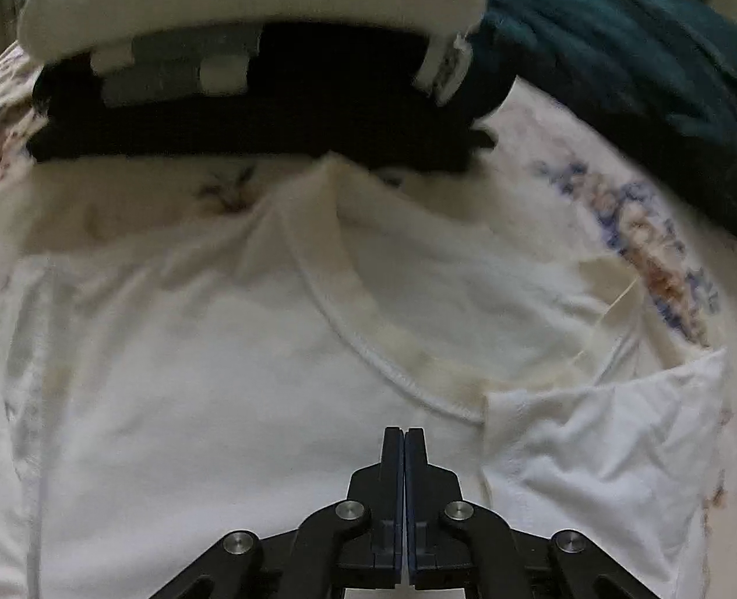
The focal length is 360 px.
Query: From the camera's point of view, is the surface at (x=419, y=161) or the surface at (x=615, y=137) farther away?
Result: The surface at (x=615, y=137) is further away.
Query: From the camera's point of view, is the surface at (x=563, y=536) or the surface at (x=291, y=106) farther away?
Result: The surface at (x=291, y=106) is further away.
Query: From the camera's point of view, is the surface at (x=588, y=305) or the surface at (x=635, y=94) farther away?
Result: The surface at (x=635, y=94) is further away.
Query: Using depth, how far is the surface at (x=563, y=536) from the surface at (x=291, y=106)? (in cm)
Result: About 21.0 cm.
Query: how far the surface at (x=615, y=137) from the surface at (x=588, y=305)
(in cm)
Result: Around 31.0 cm.
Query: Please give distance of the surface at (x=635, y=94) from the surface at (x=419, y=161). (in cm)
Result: The distance is about 33.6 cm.
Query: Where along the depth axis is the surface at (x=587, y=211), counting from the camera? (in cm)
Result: Around 23.9 cm.
